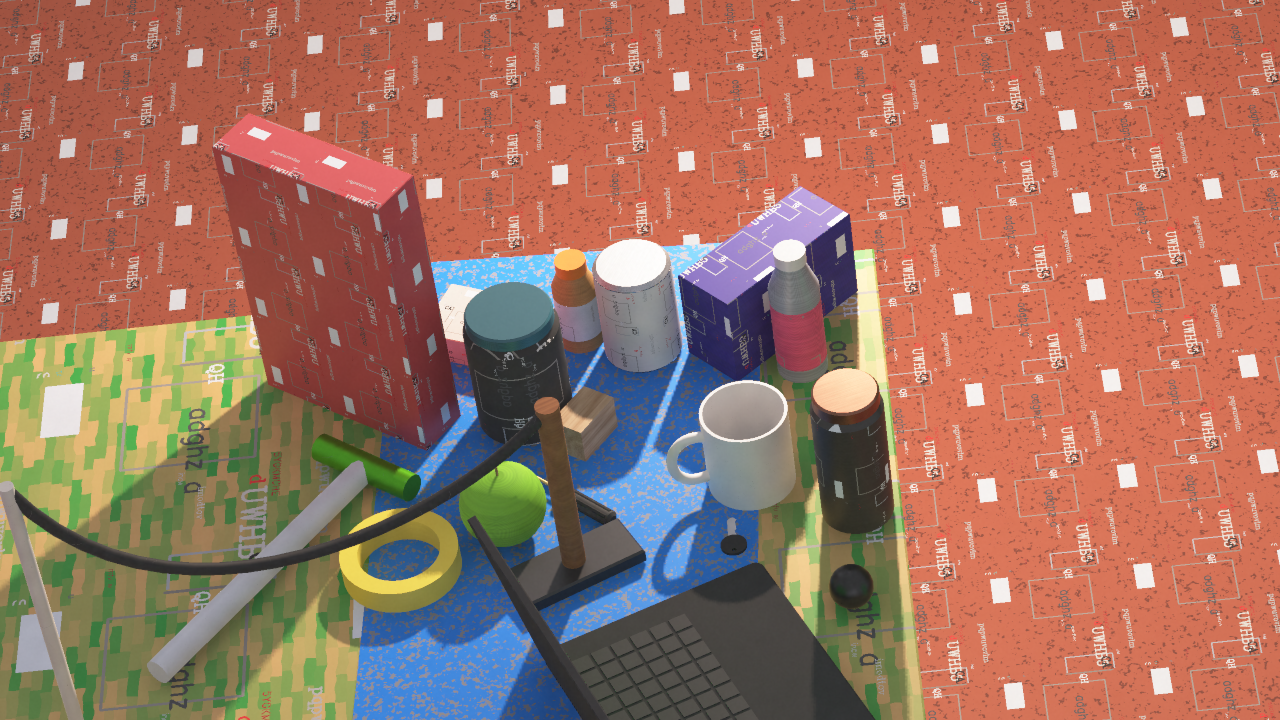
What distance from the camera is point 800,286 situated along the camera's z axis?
3891mm

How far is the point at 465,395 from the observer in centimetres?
400.3

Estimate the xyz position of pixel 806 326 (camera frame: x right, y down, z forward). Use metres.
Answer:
(0.154, -0.031, 3.917)

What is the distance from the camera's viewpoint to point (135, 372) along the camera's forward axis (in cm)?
408.1

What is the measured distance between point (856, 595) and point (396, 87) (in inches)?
76.38

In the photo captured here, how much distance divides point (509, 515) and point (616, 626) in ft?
0.483

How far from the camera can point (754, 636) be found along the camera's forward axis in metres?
3.715

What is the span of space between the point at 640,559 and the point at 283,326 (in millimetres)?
424

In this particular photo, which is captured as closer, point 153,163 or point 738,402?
point 738,402

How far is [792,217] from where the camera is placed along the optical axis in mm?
3986

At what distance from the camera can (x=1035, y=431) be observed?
16.082 feet

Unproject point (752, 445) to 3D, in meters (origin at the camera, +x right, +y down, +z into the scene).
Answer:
(0.101, 0.076, 3.792)

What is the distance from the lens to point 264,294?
3.948 meters

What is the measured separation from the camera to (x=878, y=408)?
146.84 inches

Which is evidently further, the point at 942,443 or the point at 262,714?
the point at 942,443

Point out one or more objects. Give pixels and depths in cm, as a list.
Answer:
- key (733, 540): 381.7 cm
- box (746, 272): 393.7 cm

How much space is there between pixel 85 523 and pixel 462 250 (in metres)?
1.380

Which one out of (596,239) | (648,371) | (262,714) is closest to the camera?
(262,714)
